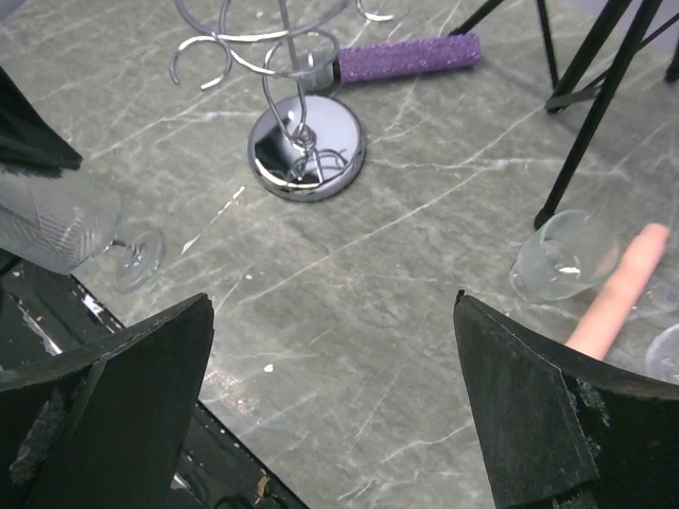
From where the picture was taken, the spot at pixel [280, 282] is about 48 cm away.
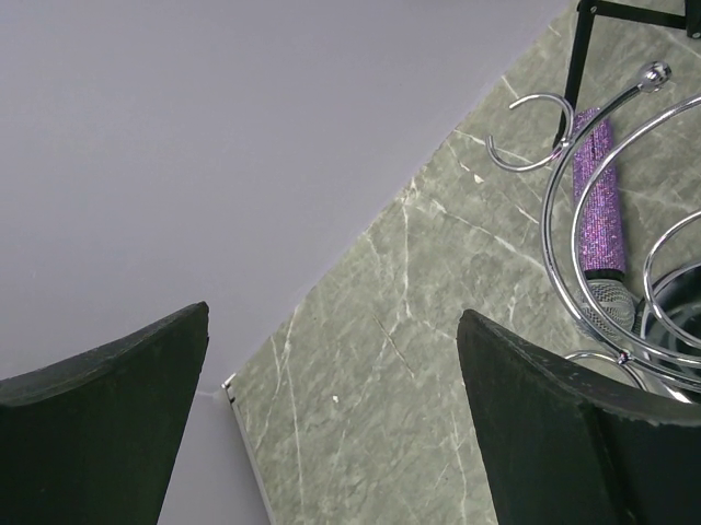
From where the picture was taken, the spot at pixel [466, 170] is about 56 cm away.
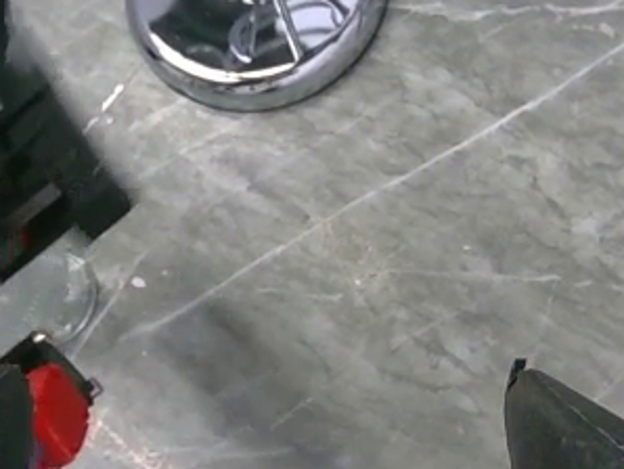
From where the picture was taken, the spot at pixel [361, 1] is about 44 cm away.
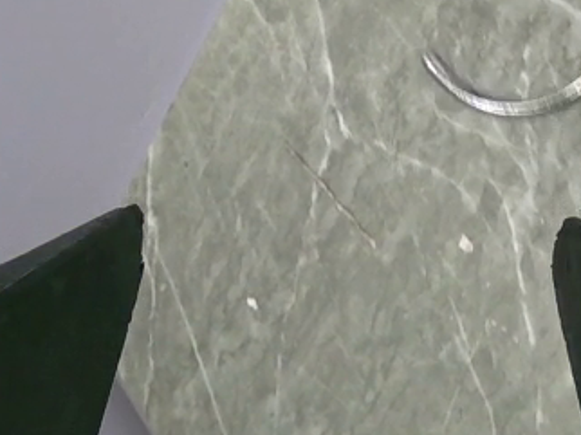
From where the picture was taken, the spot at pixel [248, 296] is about 55 cm away.
